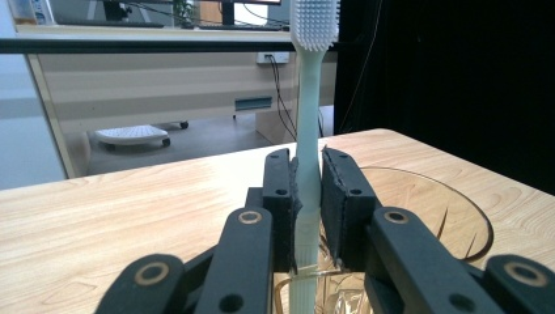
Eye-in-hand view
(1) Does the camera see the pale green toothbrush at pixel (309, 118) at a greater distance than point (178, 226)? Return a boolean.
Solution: False
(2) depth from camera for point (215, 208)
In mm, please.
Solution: 297
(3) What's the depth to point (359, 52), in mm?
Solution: 1328
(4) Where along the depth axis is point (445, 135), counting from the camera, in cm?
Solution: 122.1
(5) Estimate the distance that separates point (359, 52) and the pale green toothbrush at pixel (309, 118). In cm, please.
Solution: 136.5
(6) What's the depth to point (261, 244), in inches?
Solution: 2.4
